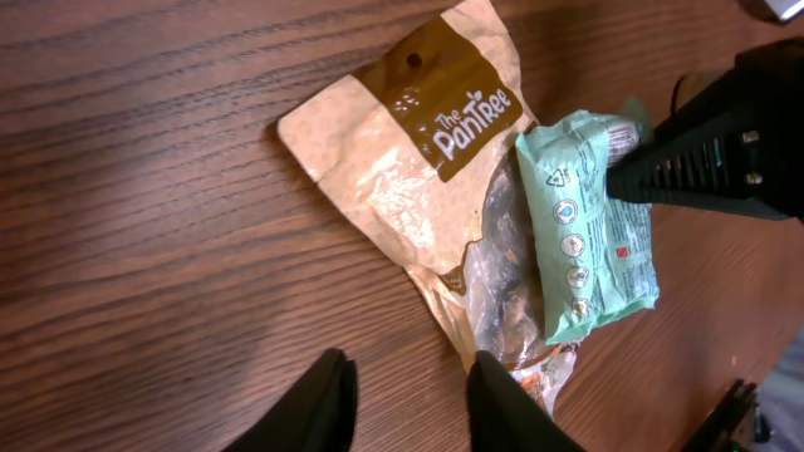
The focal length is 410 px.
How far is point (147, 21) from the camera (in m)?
0.14
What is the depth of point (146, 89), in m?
0.14
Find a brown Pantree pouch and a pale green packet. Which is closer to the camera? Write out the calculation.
Brown Pantree pouch: at (400, 137), depth ≈ 18.0 cm
Pale green packet: at (591, 226), depth ≈ 21.7 cm
Comparison: 18.0 < 21.7
Closer to the camera: brown Pantree pouch
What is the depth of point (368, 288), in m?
0.20
